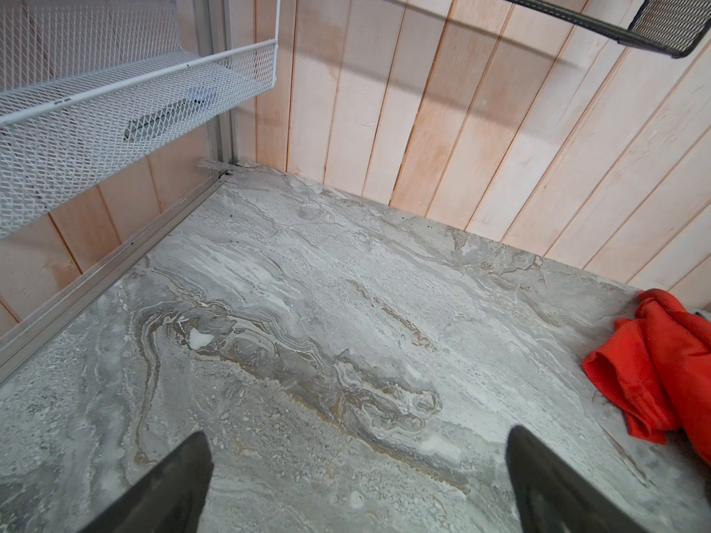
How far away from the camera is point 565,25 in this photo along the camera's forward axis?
0.34 meters

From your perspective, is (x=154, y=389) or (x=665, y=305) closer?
(x=154, y=389)

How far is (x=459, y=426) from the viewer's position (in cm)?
26.0

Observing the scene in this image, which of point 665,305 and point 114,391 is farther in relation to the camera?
point 665,305

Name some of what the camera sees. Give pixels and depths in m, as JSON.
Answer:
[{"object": "red cloth", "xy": [700, 391], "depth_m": 0.268}]

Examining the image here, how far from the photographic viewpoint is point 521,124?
15.98 inches

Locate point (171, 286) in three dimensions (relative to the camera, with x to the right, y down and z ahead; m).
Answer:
(-0.182, 0.019, 0.298)

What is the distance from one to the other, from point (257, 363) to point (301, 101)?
1.185 ft

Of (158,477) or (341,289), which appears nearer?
(158,477)

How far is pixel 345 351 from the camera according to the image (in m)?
0.29

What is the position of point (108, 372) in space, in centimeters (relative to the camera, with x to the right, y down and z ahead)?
(-19.3, 7.8, 23.3)

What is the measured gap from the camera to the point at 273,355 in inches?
10.64

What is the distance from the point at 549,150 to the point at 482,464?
0.39 m

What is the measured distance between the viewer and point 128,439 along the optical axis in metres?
0.21

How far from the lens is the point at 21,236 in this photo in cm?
27.3

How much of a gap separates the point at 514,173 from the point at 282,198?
0.34m

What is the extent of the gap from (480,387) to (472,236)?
0.25 m

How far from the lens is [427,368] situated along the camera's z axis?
0.964 ft
